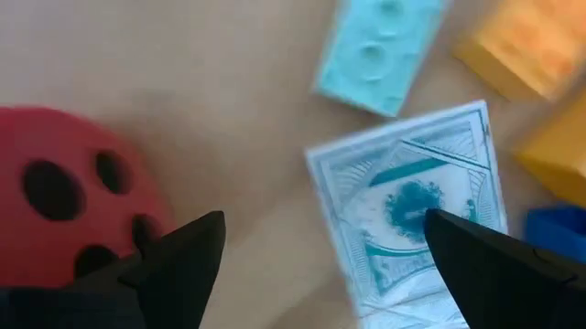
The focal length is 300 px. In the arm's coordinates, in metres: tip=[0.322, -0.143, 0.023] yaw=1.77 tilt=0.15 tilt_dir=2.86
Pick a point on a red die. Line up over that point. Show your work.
Red die: at (64, 201)
Where the gripper would land: (312, 194)
Error right in the picture ~ -0.079 m
Error up in the picture ~ 0.015 m, after correcting for the viewing angle (in raw pixels, the point is below the landing spot)
Picture right, in the arm's axes = (cos(yaw), sin(yaw)) = (cos(1.77), sin(1.77)) = (-0.198, 0.980)
Picture up, in the arm's axes = (-sin(yaw), cos(yaw)) = (-0.980, -0.198)
Move = error right * picture right + error up * picture up = -0.079 * (-0.198, 0.980) + 0.015 * (-0.980, -0.198) = (0.001, -0.080) m
Goal = tip + move = (0.322, -0.143) + (0.001, -0.080) = (0.323, -0.223) m
Length of the move = sqrt(0.001**2 + (-0.080)**2) = 0.080 m
Lined up already (within 0.02 m)? 0.080 >= 0.02, so no
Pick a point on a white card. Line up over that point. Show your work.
White card: at (412, 210)
Where the gripper would land: (312, 194)
Error right in the picture ~ 0.039 m
Error up in the picture ~ -0.002 m
Picture right, in the arm's axes = (cos(yaw), sin(yaw)) = (cos(1.77), sin(1.77)) = (-0.198, 0.980)
Picture up, in the arm's axes = (-sin(yaw), cos(yaw)) = (-0.980, -0.198)
Move = error right * picture right + error up * picture up = 0.039 * (-0.198, 0.980) + (-0.002) * (-0.980, -0.198) = (-0.006, 0.039) m
Goal = tip + move = (0.322, -0.143) + (-0.006, 0.039) = (0.316, -0.104) m
Length of the move = sqrt((-0.006)**2 + 0.039**2) = 0.039 m
Lined up already (within 0.02 m)? 0.039 >= 0.02, so no
